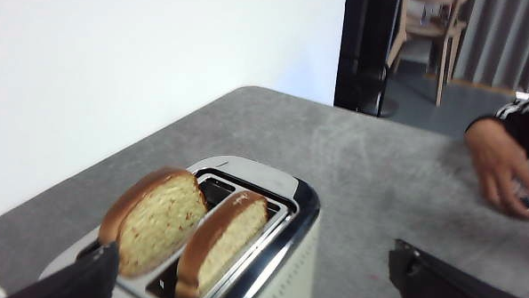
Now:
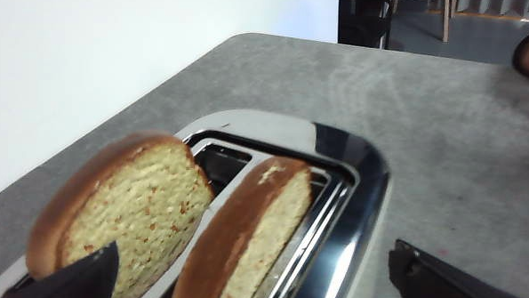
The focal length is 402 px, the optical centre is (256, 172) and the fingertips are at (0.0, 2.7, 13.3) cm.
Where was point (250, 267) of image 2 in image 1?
[222, 249]
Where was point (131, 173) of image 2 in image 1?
[162, 190]
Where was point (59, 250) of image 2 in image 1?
[119, 229]
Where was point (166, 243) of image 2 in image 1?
[174, 237]
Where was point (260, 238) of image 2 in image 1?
[230, 234]
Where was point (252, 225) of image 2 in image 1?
[226, 225]
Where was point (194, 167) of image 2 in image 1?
[197, 191]
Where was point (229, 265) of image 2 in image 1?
[211, 244]
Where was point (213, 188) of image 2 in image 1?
[208, 206]
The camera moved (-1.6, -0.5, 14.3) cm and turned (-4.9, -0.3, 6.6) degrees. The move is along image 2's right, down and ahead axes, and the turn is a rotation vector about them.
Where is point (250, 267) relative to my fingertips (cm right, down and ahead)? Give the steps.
Same point in image 1: (222, 249)
Lens distortion: small
Corrected for the turn = (222, 249) rotated by (4.9, 0.3, -6.6) degrees = (232, 217)
Parallax in y = 217 − 267 = -50 px
Pixels from centre = 217 − 172 = 45 px
Depth = (focal length × move down − pixels from centre × move ahead) / parallax = (402 × (-0.5) − 45 × 14.3) / (-50) = (-201 − 643.5) / (-50) = -844.5 / (-50) = 16.9 cm
Right of the camera = (x − centre x) × depth / focal length = (250 − 256) × 16.9 / 402 = -0.3 cm
Down from the camera = (y − centre y) × depth / focal length = (267 − 172) × 16.9 / 402 = 4.0 cm
Offset = (right, down, depth) − fingertips = (-0.3, 4.0, 16.9) − (0.0, 2.7, 13.3) = (-0.3, 1.3, 3.6) cm
Is that point where the fingertips would close? no
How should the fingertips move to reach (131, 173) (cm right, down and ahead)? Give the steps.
Same point in image 1: (162, 190)
Lens distortion: small
Corrected for the turn = (162, 190) rotated by (4.9, 0.3, -6.6) degrees = (165, 166)
Parallax in x = 165 − 131 = 34 px
Pixels from centre = 165 − 256 = -91 px
Depth = (focal length × move right − pixels from centre × move ahead) / parallax = (402 × (-1.6) − (-91) × 14.3) / 34 = (-643.2 − (-1301.3)) / 34 = 658.1 / 34 = 19.4 cm
Right of the camera = (x − centre x) × depth / focal length = (131 − 256) × 19.4 / 402 = -6.0 cm
Down from the camera = (y − centre y) × depth / focal length = (173 − 172) × 19.4 / 402 = 0.0 cm
Offset = (right, down, depth) − fingertips = (-6.0, 0.0, 19.4) − (0.0, 2.7, 13.3) = (-6.0, -2.7, 6.1) cm
Is that point where the fingertips would close? no
